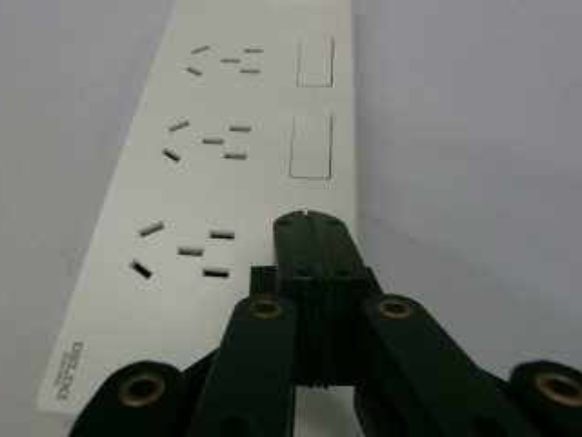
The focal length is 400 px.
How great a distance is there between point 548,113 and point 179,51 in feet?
0.534

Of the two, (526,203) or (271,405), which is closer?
(271,405)

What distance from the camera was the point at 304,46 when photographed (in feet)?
0.546

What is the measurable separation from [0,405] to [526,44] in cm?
26.7

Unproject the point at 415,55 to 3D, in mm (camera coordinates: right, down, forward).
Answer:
(61, -81, 198)

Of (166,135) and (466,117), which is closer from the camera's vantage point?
(166,135)

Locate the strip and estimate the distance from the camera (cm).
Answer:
(195, 182), 13.3 cm

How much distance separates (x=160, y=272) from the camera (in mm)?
117

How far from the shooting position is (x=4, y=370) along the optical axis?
126 mm

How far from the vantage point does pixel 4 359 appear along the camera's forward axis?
0.420ft

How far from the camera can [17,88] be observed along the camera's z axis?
194 millimetres

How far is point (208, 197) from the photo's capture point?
0.130 m

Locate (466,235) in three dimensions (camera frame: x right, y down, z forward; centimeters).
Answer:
(6.4, 0.6, 14.9)

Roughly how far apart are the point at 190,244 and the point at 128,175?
3.7 cm

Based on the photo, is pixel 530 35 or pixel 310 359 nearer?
pixel 310 359

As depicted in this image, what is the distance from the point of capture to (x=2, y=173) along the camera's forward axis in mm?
167

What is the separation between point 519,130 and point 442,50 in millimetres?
58

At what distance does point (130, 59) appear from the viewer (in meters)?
0.202
